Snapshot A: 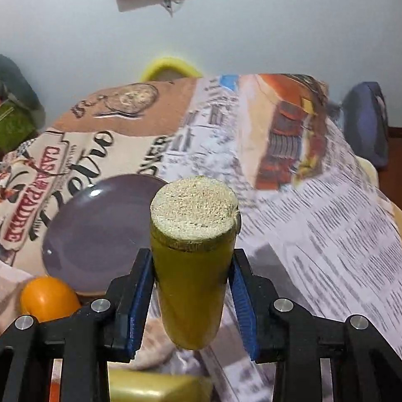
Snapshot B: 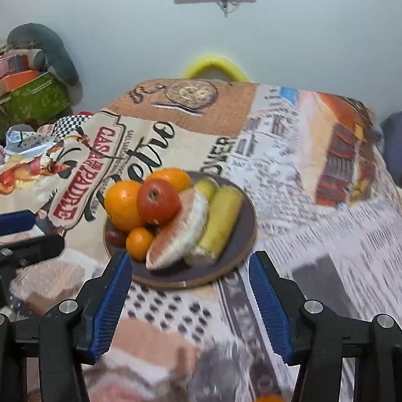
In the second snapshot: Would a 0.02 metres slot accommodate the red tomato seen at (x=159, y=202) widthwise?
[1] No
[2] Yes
[1] No
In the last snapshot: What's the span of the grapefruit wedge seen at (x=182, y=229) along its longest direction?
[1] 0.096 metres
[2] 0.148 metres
[1] 0.096 metres
